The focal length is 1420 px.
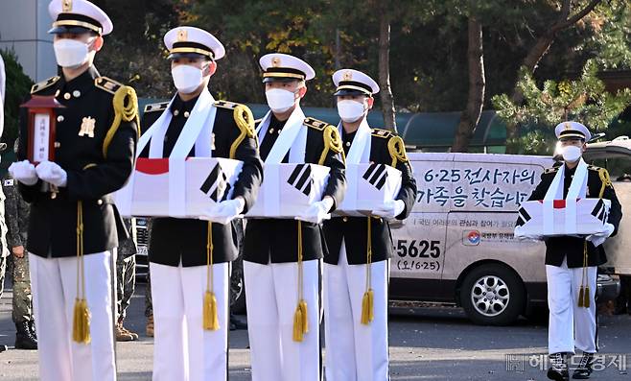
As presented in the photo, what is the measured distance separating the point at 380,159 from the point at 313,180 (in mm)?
1652

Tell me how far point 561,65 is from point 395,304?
45.3 ft

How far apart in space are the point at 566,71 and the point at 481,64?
498cm

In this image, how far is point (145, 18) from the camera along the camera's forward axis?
35.3 metres

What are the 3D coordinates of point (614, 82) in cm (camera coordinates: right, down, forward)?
(507, -184, 2419)

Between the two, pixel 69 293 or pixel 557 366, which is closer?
pixel 69 293

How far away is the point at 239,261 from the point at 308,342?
6.70 meters

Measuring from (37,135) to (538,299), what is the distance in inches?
410

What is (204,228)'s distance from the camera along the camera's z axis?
25.2 ft

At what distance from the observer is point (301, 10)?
26.7m

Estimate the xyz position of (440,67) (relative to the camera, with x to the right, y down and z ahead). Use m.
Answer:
(2.88, -2.82, 32.75)

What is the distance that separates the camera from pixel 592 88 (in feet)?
70.8

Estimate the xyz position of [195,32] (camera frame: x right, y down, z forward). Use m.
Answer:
(-0.66, -0.86, 7.78)

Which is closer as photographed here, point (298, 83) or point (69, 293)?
point (69, 293)

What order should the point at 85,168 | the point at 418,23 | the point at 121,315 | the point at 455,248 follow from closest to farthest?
the point at 85,168, the point at 121,315, the point at 455,248, the point at 418,23

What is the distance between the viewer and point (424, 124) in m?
29.3

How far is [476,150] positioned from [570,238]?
16.3 m

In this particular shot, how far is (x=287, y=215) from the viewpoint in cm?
835

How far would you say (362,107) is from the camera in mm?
9812

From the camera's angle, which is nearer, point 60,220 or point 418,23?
point 60,220

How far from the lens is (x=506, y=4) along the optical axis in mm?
23953

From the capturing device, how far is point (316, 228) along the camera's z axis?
8828mm

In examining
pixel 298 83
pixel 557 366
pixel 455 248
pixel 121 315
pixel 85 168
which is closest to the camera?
pixel 85 168
